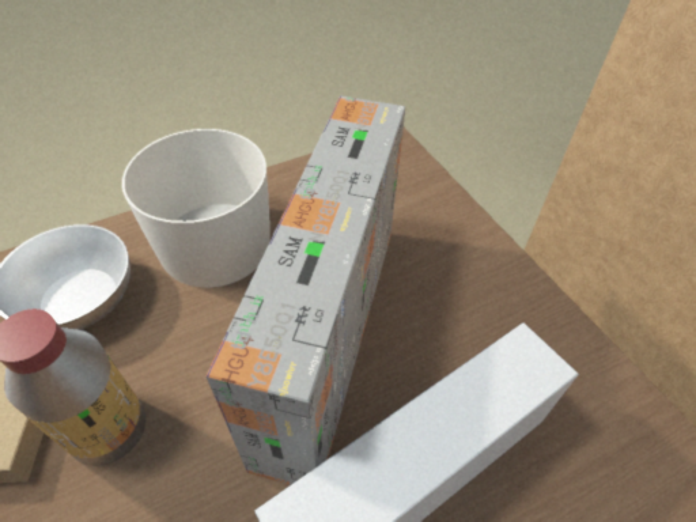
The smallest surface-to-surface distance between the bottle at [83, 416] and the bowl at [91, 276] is 0.04m.
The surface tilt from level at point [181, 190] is 86°.
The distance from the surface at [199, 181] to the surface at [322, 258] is 0.23m.
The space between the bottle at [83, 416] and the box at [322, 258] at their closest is 0.08m.
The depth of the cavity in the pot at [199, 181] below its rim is 0.08m.
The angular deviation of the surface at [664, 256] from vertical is 0°.
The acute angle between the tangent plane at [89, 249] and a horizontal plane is 55°.
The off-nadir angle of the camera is 39°.
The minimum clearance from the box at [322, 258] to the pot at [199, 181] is 0.05m.
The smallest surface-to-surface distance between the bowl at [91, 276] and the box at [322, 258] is 0.13m.
